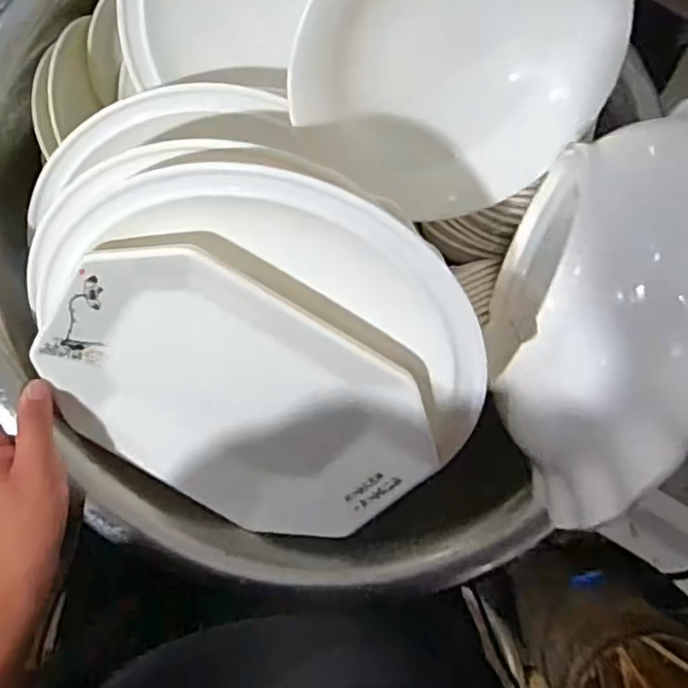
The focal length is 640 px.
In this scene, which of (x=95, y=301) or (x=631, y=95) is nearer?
(x=95, y=301)

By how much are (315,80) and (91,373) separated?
0.26 meters

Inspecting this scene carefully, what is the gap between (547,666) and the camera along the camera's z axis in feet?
5.07

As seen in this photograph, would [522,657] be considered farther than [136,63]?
Yes

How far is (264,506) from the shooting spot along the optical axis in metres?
0.51

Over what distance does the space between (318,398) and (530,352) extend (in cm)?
13.7

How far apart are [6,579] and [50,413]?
10.0 cm

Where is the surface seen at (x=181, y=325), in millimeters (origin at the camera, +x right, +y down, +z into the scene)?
(-111, -13, 423)

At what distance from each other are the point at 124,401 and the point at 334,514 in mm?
169

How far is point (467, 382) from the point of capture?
42.6 cm

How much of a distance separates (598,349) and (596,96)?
21.2 centimetres

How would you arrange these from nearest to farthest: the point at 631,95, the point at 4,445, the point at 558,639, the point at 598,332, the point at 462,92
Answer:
1. the point at 598,332
2. the point at 4,445
3. the point at 462,92
4. the point at 631,95
5. the point at 558,639

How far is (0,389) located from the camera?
0.42 meters

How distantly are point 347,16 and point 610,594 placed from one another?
1405 millimetres

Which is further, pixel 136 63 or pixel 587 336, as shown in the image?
pixel 136 63

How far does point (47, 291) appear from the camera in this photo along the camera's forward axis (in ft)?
1.33

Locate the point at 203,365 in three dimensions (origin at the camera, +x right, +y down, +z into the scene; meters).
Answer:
(-0.102, 0.013, 0.451)

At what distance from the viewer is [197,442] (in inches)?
19.10

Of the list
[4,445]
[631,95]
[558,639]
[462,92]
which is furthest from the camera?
[558,639]

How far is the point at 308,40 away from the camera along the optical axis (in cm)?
38.5

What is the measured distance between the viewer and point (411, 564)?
0.54 meters

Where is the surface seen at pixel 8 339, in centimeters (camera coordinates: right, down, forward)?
(-24.6, -0.1, 43.5)

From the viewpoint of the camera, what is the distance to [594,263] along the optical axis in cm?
37.9
